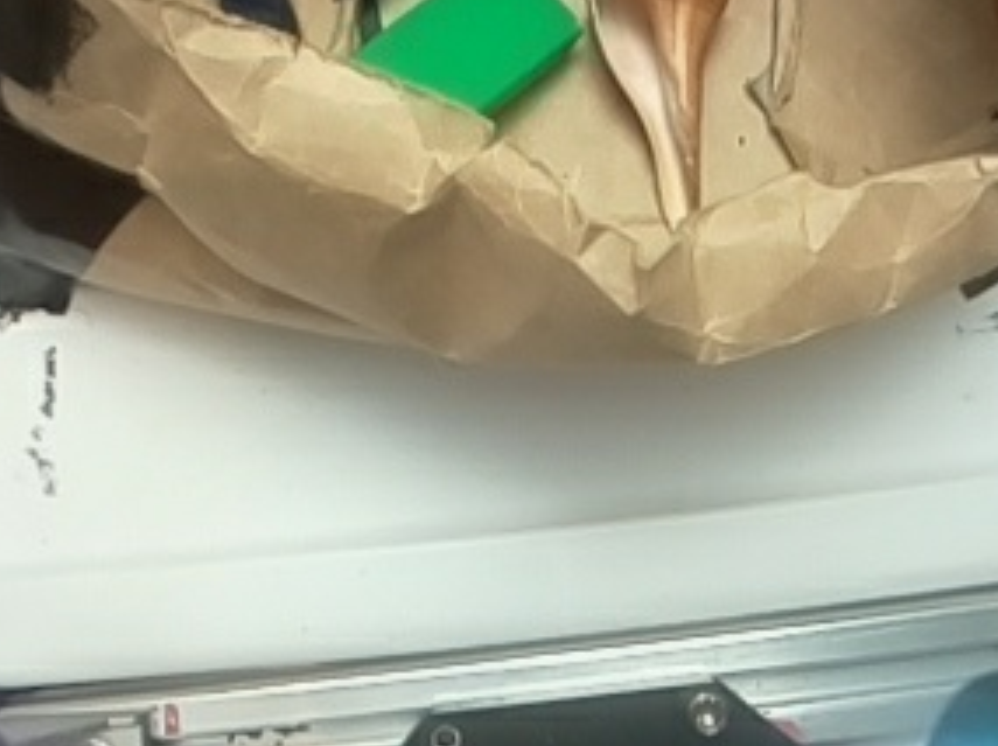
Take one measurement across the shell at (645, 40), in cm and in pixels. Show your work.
Actual size: about 2.4 cm
Edge pixels: (605, 34), (709, 50)
Size in the image = sqrt((709 - 605)^2 + (50 - 34)^2) = 105 px
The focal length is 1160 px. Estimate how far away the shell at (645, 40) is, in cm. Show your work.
Depth = focal length * actual size / size in the image = 1160 * 2.4 / 105 = 26.5 cm
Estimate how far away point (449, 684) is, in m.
0.275
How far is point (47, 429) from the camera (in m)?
0.281
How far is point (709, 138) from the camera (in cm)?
28.0
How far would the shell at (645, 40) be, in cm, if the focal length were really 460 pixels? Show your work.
Depth = focal length * actual size / size in the image = 460 * 2.4 / 105 = 10.5 cm
